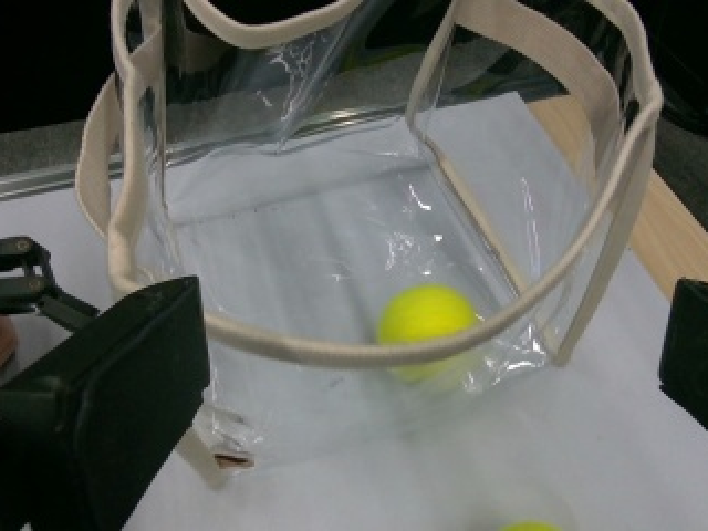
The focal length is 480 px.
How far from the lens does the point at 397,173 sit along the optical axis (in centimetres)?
42.4

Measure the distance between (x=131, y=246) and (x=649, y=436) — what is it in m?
0.329

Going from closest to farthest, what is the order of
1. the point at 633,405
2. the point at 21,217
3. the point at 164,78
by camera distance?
the point at 164,78
the point at 633,405
the point at 21,217

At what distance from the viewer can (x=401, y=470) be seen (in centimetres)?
29.8

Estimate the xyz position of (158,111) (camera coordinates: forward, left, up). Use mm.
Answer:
(290, 114, 90)

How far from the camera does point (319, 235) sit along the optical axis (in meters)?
0.391

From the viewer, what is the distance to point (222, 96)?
284 mm

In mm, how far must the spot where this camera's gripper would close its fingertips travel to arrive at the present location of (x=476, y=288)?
264

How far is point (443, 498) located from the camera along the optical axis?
0.289 m

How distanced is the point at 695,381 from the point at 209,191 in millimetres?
388

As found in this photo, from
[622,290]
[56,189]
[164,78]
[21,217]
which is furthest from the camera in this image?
[56,189]

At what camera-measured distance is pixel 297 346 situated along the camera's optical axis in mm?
116

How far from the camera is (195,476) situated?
30.0 cm

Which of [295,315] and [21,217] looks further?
[21,217]

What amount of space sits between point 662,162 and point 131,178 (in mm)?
1492

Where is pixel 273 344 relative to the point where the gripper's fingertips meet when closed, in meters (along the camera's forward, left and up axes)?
(0.005, 0.037, -0.012)

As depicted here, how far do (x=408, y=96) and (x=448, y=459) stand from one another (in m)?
0.269

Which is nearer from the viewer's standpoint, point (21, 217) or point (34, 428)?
point (34, 428)

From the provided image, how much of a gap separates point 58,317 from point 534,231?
33.3 centimetres

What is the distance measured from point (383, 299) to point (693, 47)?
4.823ft

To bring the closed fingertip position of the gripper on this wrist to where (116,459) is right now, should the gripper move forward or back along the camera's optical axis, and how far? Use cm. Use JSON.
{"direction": "back", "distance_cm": 4.9}

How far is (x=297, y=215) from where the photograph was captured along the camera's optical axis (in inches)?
15.84

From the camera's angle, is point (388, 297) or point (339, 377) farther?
point (388, 297)

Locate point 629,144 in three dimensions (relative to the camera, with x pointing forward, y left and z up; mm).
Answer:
(158, -95, 42)

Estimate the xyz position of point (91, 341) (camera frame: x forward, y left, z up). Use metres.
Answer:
(0.064, 0.033, -0.010)

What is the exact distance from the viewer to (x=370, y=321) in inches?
13.82

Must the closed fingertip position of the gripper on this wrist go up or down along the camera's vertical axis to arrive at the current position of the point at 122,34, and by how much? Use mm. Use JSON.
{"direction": "up", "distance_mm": 96}
